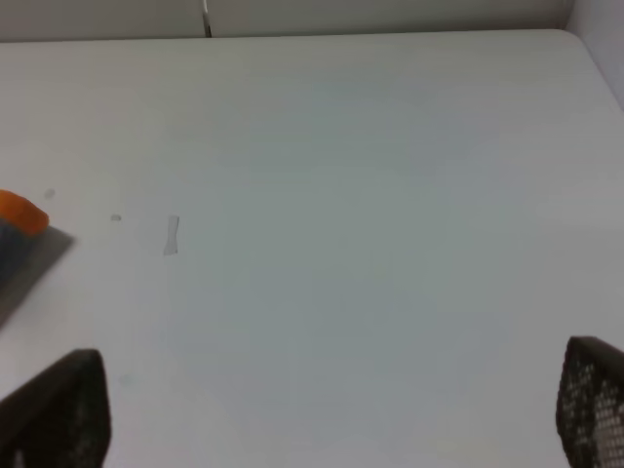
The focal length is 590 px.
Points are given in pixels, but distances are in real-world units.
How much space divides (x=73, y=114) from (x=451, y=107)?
1.172ft

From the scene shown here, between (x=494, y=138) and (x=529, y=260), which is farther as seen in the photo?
(x=494, y=138)

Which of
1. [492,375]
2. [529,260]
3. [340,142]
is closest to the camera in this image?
[492,375]

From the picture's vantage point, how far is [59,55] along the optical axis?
616 millimetres

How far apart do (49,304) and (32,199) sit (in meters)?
0.107

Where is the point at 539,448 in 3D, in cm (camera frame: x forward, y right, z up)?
(36.1, 13.5, -12.9)

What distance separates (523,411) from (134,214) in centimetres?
32.3

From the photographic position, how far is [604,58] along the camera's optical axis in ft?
2.006

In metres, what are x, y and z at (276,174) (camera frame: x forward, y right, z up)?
(0.516, -0.033, 0.053)

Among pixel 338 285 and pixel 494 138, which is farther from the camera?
pixel 494 138

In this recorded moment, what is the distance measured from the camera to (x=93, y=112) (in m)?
0.560

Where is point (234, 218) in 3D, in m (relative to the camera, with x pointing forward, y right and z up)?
(0.484, -0.065, 0.013)

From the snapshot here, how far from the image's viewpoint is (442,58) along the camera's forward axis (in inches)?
24.75

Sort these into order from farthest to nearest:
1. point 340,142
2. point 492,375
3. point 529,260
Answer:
point 340,142 > point 529,260 > point 492,375

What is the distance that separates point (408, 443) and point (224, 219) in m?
0.224

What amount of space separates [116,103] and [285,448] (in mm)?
366

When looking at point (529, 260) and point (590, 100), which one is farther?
point (590, 100)

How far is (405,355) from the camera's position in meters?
0.407

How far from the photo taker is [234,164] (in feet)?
1.714

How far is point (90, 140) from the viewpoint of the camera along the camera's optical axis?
0.534 metres

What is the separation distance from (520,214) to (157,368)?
30.4cm

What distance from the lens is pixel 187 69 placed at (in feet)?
1.986

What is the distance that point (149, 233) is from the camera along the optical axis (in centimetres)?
46.8
